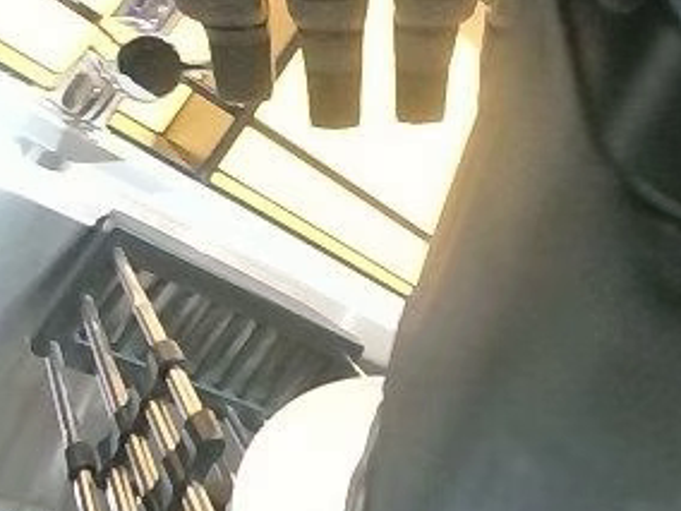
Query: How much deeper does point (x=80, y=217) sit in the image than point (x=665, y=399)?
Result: 39 cm
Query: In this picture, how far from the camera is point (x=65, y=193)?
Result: 44 cm
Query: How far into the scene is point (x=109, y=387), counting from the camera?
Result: 37 cm
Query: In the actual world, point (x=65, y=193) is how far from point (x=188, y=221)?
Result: 8 cm
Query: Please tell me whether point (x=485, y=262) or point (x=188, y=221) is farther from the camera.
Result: point (x=188, y=221)
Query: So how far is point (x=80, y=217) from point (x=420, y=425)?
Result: 41 cm
